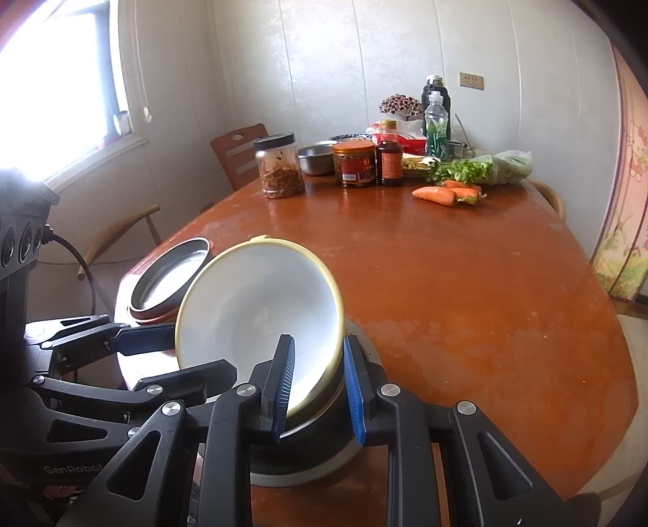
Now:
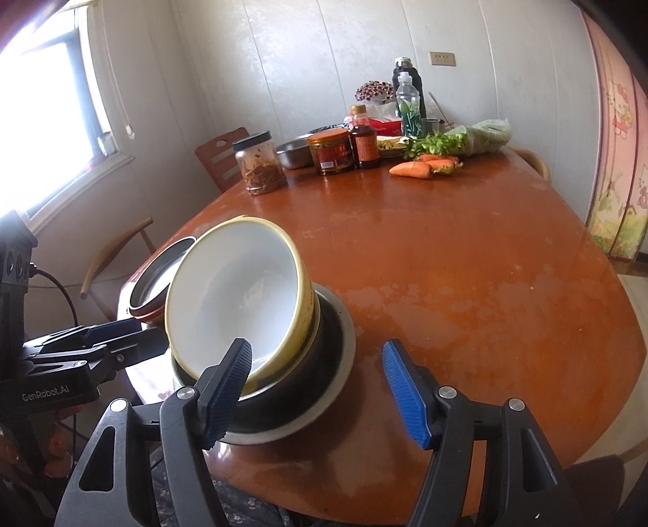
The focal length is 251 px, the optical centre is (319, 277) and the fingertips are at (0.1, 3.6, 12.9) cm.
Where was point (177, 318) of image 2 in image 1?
[189, 335]
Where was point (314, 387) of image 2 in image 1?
[339, 435]
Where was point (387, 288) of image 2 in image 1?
[409, 324]
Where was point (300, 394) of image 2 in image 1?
[325, 442]
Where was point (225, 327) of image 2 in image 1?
[237, 350]
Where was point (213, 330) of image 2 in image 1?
[225, 353]
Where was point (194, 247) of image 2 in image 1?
[216, 261]
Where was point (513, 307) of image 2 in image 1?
[526, 355]
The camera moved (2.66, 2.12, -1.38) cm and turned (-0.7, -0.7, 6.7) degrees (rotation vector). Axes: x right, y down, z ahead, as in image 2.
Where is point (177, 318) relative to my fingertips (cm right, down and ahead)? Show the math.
Match in image 1: (189, 335)
Lens distortion: too large to triangulate
Depth ≈ 16.4 cm
Right of the camera ≈ -10.6 cm
Down from the camera ≈ 3.1 cm
From the fingertips = (right, down, depth) - fingertips = (-10.6, 3.1, 16.4) - (0.1, 3.6, 12.9) = (-10.7, -0.5, 3.5) cm
Is that point where the fingertips would close? no
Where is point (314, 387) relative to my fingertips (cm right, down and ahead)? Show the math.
Match in image 1: (339, 435)
Lens distortion: too large to triangulate
Depth ≈ 14.0 cm
Right of the camera ≈ -0.3 cm
Down from the camera ≈ 6.6 cm
From the fingertips = (right, down, depth) - fingertips = (-0.3, 6.6, 14.0) - (0.1, 3.6, 12.9) = (-0.4, 3.0, 1.1) cm
Is that point where the fingertips would close? no
